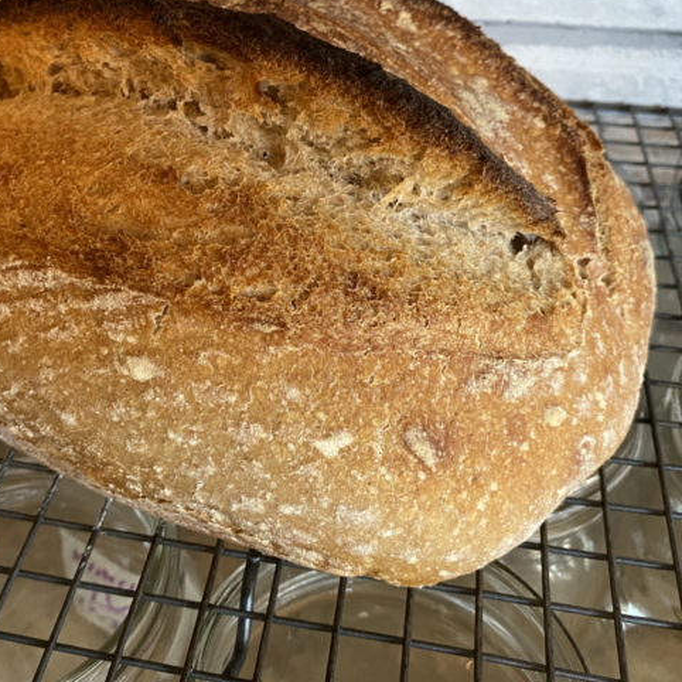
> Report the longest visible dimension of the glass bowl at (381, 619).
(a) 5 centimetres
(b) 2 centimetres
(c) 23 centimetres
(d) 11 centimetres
d
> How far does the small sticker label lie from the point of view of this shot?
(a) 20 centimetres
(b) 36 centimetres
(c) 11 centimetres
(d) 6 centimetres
b
